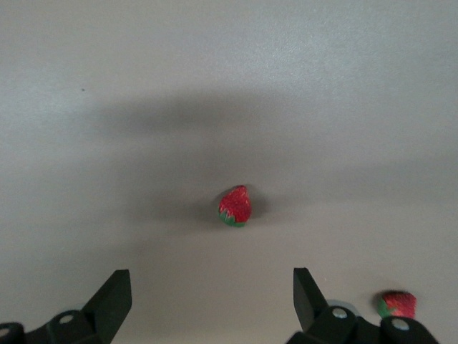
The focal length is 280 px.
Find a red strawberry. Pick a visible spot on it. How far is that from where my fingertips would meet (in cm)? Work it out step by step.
Where the fingertips would meet: pixel (212, 274), depth ≈ 16.4 cm
Red strawberry: pixel (234, 204), depth ≈ 25.6 cm
Forward = object depth - fingertip depth = 25.6 - 16.4 = 9.2 cm
Right of the fingertips ≈ 1.4 cm
Down from the fingertips ≈ -3.1 cm
Distance = sqrt(forward^2 + right^2 + down^2) = sqrt(9.2^2 + 1.4^2 + (-3.1)^2) = 9.8 cm
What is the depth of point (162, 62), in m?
0.236
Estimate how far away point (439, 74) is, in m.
0.224
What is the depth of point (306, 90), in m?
0.236
